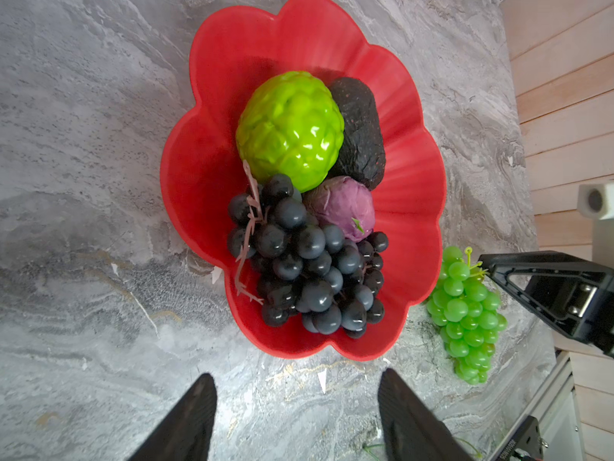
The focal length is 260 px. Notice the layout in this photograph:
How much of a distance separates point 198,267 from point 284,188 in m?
0.085

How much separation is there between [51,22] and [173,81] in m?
0.067

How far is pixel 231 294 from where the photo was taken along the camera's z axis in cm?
14.1

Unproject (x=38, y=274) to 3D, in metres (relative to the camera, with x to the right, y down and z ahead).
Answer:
(-0.149, 0.023, 0.136)

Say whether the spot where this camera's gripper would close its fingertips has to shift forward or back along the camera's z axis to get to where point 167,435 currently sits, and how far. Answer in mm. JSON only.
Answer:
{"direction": "back", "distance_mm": 30}

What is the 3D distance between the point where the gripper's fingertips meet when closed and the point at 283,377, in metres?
0.132

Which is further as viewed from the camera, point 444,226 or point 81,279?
point 444,226

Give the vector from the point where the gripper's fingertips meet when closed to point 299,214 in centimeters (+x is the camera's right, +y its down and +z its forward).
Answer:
(0.0, -6.1, 5.2)

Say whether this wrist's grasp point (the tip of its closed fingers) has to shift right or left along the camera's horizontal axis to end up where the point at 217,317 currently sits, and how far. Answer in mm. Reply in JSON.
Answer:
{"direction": "left", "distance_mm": 61}

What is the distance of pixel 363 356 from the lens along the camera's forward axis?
0.190 meters

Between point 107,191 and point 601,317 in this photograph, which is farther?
point 601,317

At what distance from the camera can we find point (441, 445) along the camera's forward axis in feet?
0.201

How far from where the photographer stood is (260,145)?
0.159m

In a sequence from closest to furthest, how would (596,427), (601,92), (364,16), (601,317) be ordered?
(601,317) < (364,16) < (601,92) < (596,427)

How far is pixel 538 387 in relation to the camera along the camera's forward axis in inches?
18.77

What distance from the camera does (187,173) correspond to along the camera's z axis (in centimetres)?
14.7

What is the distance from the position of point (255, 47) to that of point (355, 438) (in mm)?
320

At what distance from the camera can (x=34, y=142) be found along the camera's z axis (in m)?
0.141

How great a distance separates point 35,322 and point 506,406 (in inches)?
22.57

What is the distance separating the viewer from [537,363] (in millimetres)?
485

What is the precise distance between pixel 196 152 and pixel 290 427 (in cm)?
20.9

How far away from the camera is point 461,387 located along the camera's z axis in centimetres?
34.5

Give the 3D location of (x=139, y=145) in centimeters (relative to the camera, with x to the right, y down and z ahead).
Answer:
(-11.2, -5.3, 16.9)

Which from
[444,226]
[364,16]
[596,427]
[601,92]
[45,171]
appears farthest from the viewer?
[596,427]

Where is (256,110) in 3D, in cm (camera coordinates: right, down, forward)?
(-3.2, -6.9, 16.1)

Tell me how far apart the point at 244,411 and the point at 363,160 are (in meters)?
0.204

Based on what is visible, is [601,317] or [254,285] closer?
[254,285]
